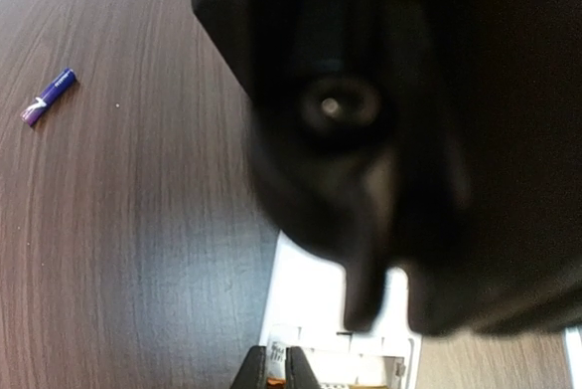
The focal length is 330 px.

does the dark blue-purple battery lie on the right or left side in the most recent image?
left
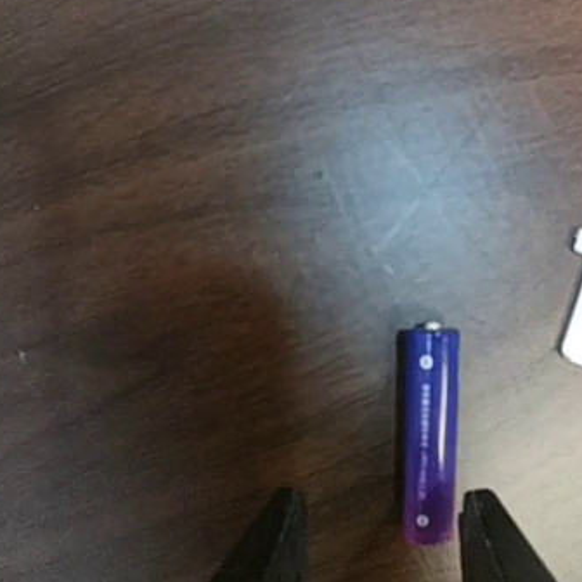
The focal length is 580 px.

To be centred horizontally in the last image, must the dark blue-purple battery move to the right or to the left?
left
